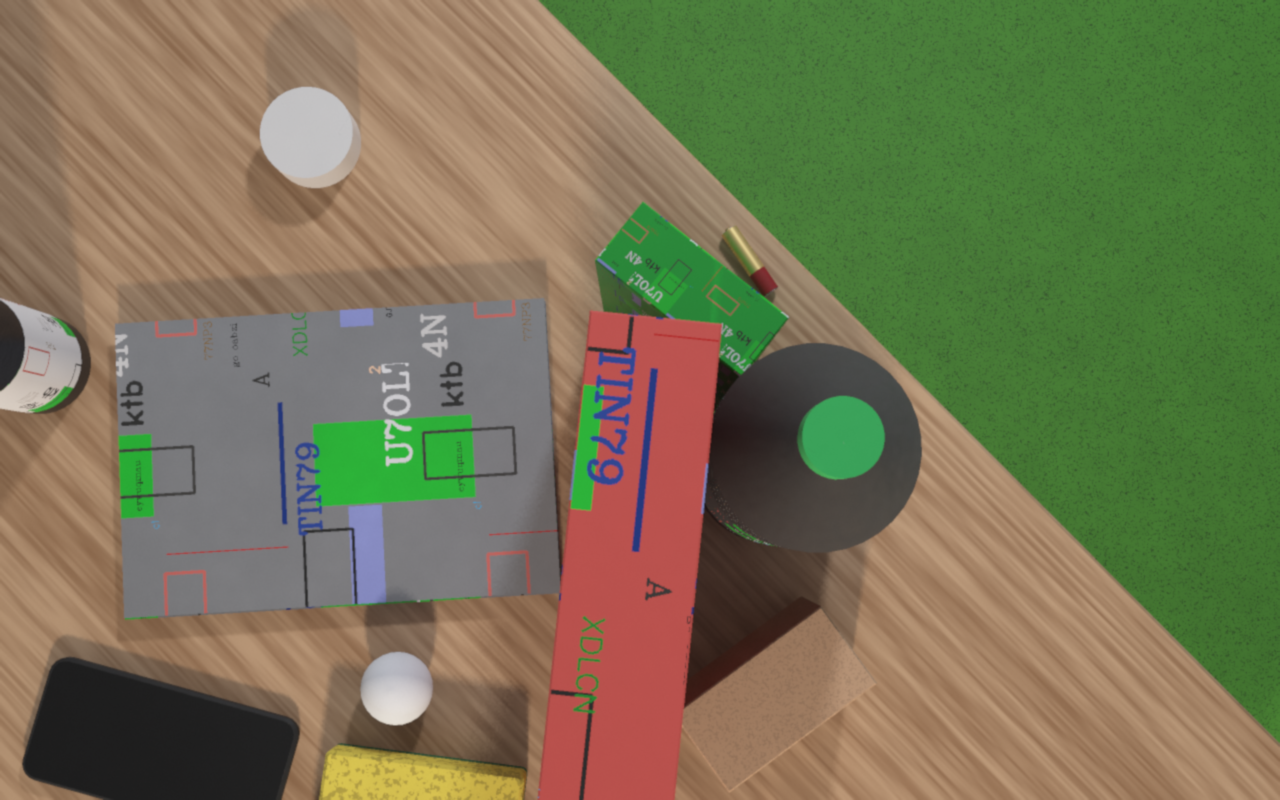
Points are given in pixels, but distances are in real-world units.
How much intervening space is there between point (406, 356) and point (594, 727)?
34.2 centimetres

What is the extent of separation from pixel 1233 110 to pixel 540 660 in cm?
120.9

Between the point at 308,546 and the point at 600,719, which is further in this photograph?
the point at 308,546

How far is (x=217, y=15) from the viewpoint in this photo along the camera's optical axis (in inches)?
33.76

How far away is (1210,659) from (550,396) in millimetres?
1070

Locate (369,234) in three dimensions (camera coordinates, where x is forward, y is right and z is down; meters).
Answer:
(0.847, -0.159, -0.097)

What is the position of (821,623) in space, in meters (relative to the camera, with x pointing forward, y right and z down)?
(0.737, 0.093, 0.114)

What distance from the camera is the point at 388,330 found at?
83.0 centimetres

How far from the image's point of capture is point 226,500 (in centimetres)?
82.2

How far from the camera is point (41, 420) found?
2.750 feet

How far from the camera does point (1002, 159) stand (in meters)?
1.652

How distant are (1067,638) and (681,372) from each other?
0.387m

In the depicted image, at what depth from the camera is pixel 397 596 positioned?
2.683ft

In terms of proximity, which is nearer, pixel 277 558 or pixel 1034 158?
pixel 277 558

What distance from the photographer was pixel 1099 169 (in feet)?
5.416

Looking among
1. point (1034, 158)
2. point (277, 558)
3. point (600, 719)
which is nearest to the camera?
point (600, 719)

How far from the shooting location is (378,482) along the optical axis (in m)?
0.823
